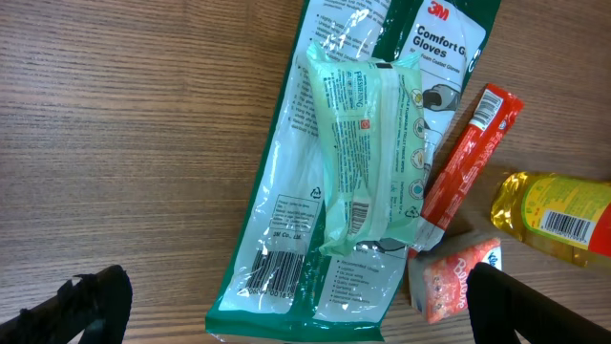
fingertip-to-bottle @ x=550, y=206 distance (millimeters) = 233
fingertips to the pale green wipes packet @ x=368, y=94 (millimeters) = 121
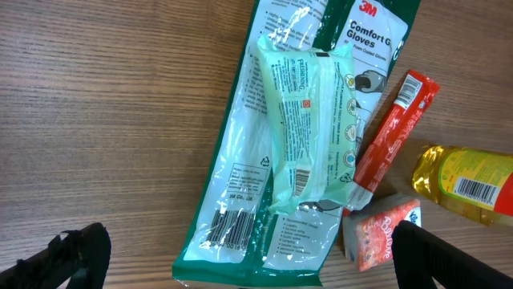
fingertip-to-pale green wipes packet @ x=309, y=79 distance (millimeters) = 120
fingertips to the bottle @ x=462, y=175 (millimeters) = 228
